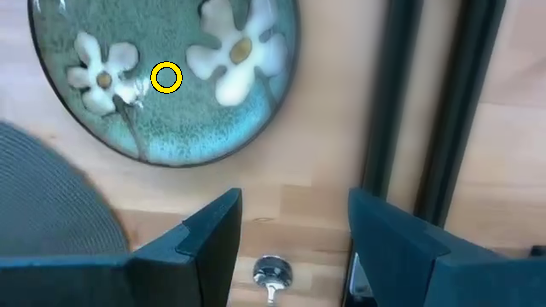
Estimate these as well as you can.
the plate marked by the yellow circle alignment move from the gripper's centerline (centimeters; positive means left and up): [10.4, 3.3]
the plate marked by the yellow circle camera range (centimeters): 24.2
